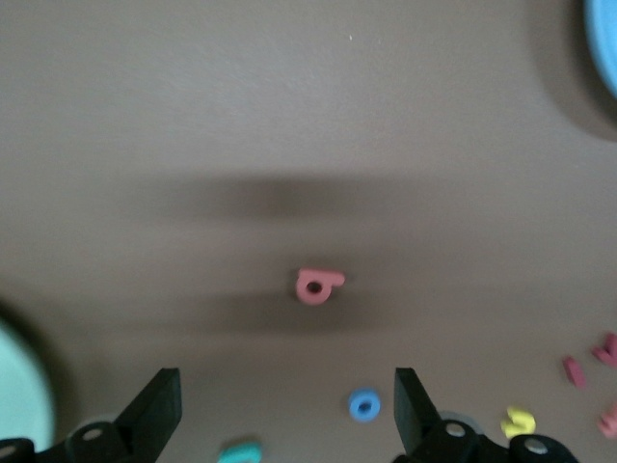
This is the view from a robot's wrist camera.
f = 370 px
Horizontal alignment with the green plate located at 16,396 requires moving which way, left or right?

left

What is the projected distance from the fingertips to the green plate located at 16,396 along the approach direction? Answer in centimetres. Just the number.

9.2

How much higher or lower than the tool line is the green plate located at 16,396, as seen by the wrist camera? Answer in centimetres. Just the number. Count down as positive.

6.0

